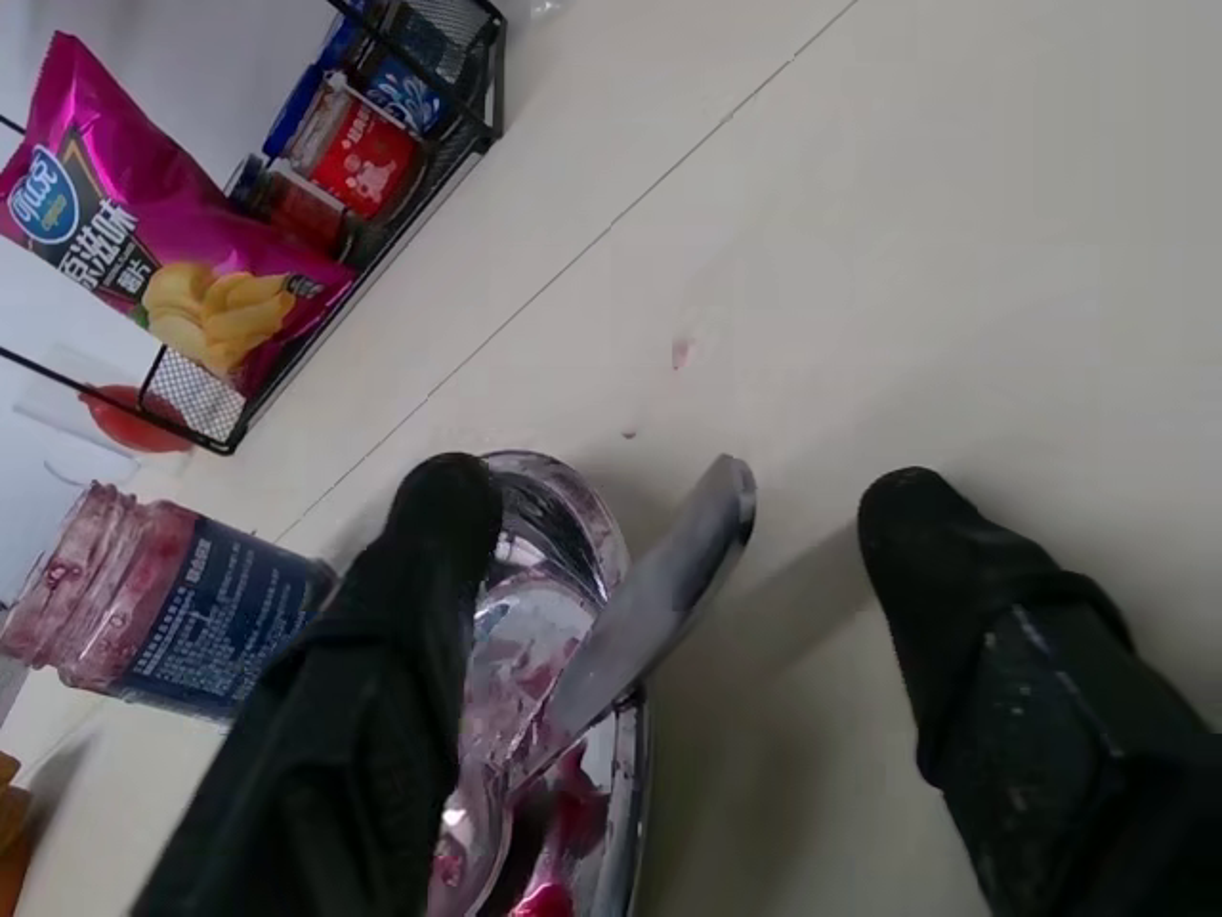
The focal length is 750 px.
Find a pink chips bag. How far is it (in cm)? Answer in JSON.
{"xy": [104, 195], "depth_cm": 42.1}
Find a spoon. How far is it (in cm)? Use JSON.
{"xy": [646, 616], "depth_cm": 9.2}
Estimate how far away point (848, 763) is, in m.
0.09
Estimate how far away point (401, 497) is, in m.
0.10
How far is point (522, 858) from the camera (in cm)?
12.6
